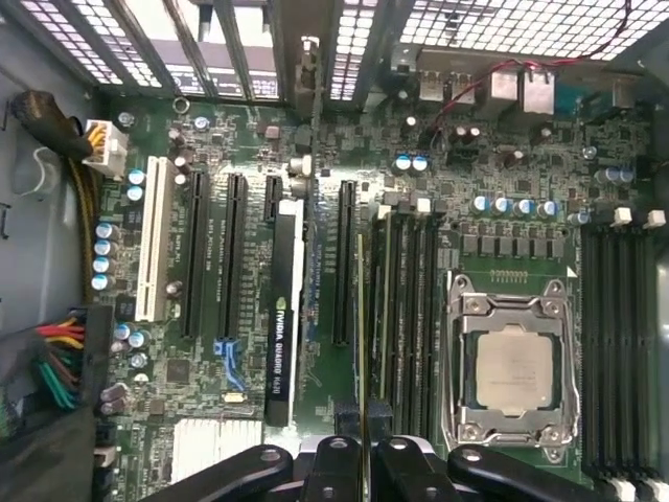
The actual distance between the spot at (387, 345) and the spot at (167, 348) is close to 4.7 inches.
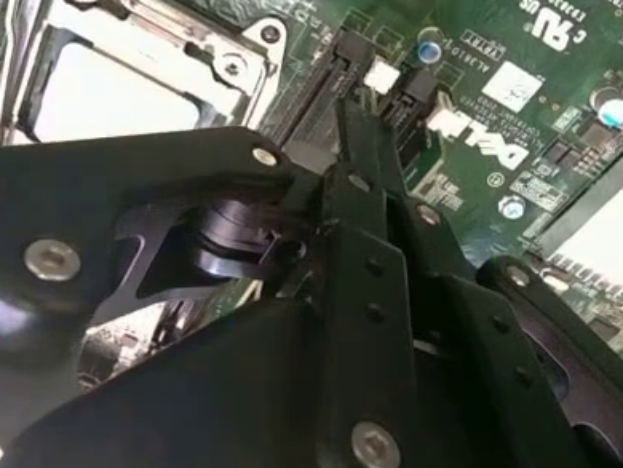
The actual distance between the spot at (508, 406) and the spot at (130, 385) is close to 1.8 inches.
